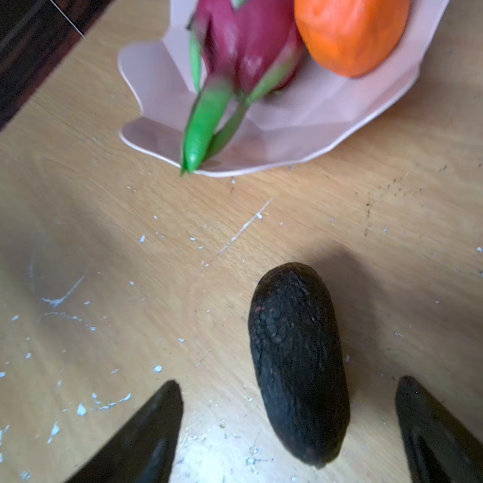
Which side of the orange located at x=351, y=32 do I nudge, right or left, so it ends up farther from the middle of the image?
left
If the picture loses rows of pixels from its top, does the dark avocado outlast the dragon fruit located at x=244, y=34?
yes
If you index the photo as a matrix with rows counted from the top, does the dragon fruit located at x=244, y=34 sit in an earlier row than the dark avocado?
yes
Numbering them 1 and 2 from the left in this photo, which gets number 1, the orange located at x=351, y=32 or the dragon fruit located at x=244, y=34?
the dragon fruit
